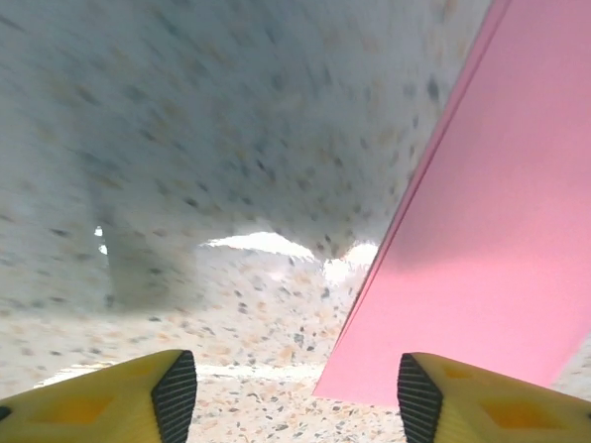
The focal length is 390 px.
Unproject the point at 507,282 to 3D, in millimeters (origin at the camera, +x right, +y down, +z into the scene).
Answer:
(69, 20, 125)

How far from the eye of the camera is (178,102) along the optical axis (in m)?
0.082

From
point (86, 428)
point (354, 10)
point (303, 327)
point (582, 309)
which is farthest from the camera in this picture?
point (582, 309)

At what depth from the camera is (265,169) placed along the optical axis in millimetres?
93

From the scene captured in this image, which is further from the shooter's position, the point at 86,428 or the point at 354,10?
the point at 354,10

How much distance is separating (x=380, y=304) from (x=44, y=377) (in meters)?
0.100

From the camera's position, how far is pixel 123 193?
0.089 m

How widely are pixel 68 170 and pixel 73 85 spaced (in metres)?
0.018

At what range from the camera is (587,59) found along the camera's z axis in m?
0.096

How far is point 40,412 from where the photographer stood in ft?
0.206

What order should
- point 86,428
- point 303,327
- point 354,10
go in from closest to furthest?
1. point 86,428
2. point 354,10
3. point 303,327

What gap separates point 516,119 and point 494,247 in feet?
0.127

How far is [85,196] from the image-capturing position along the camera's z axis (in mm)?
87

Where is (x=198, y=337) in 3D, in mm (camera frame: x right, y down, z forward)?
(-28, 34, 111)

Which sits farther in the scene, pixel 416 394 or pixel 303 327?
pixel 303 327

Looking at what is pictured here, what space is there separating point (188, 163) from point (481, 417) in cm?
7.6

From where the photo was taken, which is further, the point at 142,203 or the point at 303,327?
the point at 303,327

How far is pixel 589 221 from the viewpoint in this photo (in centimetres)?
12.0

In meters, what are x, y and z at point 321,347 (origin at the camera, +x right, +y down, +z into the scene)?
(0.008, 0.040, 0.122)

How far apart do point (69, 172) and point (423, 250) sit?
0.307 feet

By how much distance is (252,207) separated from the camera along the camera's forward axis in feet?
0.316

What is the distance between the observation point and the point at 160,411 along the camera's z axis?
0.249 feet

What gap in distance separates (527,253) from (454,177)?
41 millimetres
